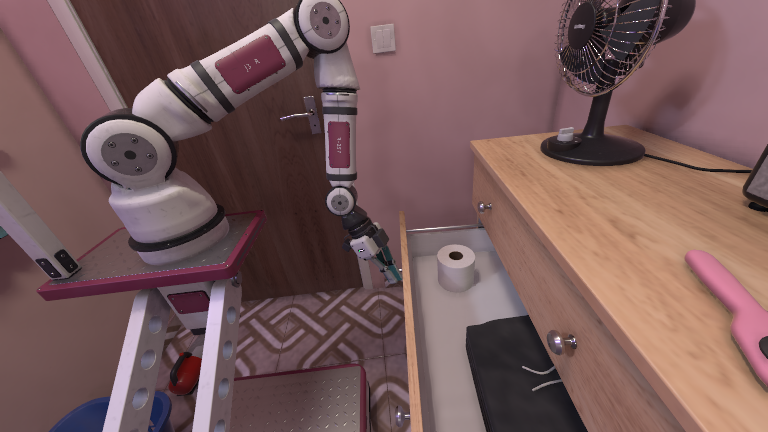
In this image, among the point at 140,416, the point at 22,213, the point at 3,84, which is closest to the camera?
the point at 22,213

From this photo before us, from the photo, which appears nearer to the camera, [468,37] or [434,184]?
[468,37]

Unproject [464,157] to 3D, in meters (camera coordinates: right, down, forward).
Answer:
(0.368, -0.267, 1.322)

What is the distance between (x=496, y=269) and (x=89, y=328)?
157.8 centimetres

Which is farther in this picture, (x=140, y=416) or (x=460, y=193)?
(x=460, y=193)

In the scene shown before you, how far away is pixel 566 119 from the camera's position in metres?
1.163

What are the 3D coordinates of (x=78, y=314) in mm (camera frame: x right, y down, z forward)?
(-1183, 381, 1120)

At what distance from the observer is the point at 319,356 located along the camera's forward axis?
1368 mm

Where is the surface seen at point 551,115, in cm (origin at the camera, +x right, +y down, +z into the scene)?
(72.2, -43.3, 124.7)

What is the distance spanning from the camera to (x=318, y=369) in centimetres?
105.9

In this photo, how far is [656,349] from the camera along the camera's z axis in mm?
279

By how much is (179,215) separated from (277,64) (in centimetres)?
32.0

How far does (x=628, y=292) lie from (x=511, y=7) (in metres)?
1.109

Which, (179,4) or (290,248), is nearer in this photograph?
(179,4)

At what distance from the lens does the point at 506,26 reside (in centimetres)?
107.1

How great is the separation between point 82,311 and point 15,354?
0.222m

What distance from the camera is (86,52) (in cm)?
104.1

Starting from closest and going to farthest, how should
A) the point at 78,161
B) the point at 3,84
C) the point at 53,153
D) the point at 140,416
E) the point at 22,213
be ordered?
the point at 22,213 → the point at 140,416 → the point at 3,84 → the point at 53,153 → the point at 78,161

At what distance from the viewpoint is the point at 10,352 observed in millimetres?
913

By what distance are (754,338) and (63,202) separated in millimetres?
1797

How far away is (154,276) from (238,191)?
93.1cm

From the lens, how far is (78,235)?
115.6cm

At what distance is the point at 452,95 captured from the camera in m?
1.183
